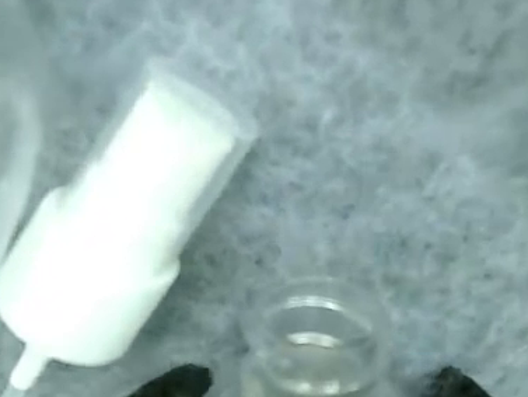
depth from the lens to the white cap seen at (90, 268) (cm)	8.8
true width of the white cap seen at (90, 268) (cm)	2.1
